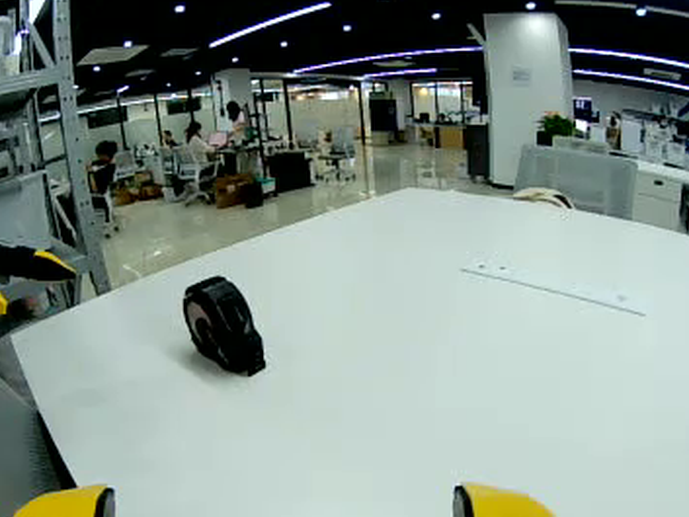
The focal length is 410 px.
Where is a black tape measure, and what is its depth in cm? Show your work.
Location: (215, 313)
Endpoints: (204, 282), (240, 372)
Apparent span = √((240 − 204)² + (372 − 282)²) = 97 px
Real span ≈ 9.8 cm
Distance = focal length × real span / apparent span = 410 × 9.8 / 97 = 41.4 cm
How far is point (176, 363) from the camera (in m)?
0.441
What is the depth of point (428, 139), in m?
5.544
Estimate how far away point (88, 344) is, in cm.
50.4
